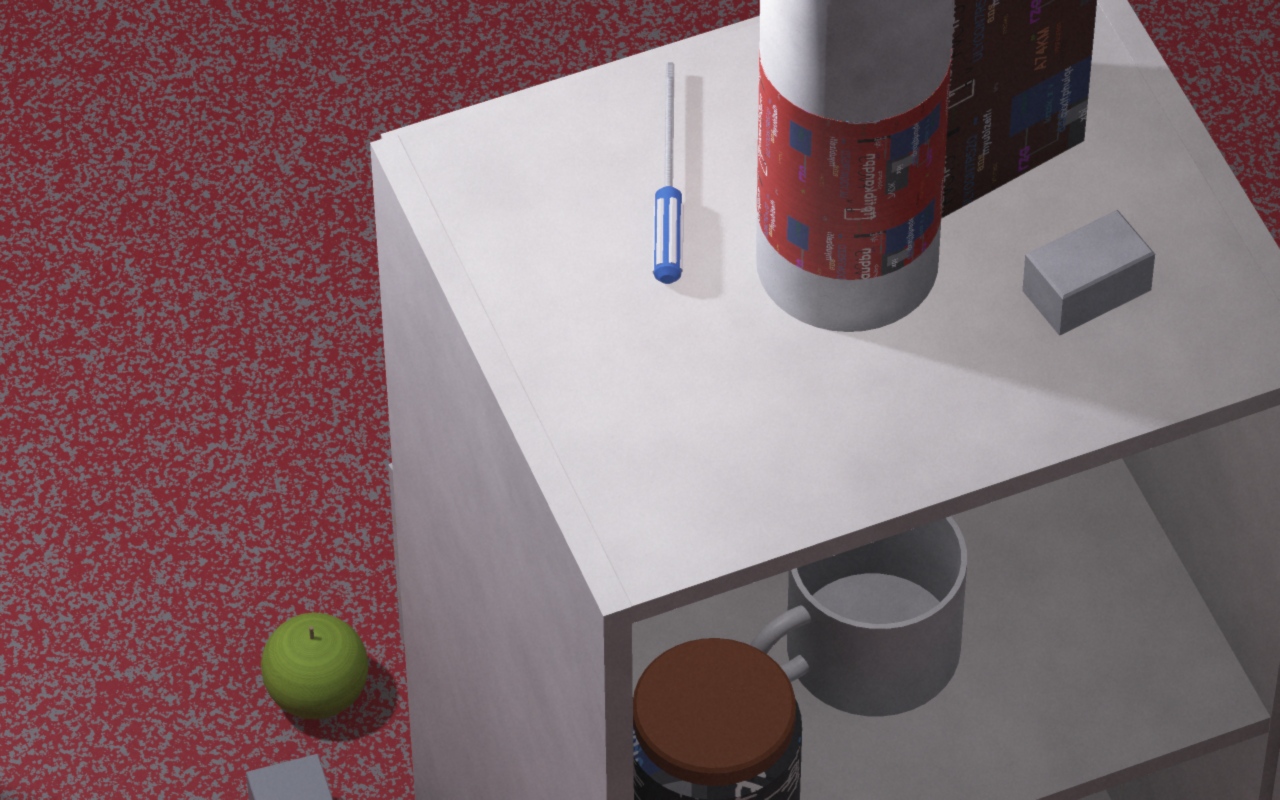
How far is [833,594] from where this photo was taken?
2.903 m

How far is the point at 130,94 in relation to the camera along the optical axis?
351.8 centimetres

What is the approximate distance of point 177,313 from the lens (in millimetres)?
3411

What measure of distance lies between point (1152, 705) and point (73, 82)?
97.6 centimetres

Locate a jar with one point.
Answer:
[716,725]

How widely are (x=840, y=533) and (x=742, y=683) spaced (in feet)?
0.664

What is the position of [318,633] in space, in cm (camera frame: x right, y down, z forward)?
(-18.5, 13.4, 319.7)

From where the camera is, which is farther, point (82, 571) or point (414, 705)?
point (82, 571)

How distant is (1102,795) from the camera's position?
317.8cm

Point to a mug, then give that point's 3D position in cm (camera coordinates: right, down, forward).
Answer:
(877, 621), at (12.4, 11.5, 289.3)

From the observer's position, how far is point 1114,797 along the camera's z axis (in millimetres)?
3169

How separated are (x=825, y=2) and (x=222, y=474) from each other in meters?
0.963

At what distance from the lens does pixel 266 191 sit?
3.469 meters

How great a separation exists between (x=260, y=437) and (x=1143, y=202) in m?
0.822

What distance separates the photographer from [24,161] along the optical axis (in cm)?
348.5

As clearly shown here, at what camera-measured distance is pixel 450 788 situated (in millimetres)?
3063

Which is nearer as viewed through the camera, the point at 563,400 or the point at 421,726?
the point at 563,400

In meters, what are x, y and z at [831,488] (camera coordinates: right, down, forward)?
(0.089, 0.041, 2.589)

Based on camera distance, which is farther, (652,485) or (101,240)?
(101,240)
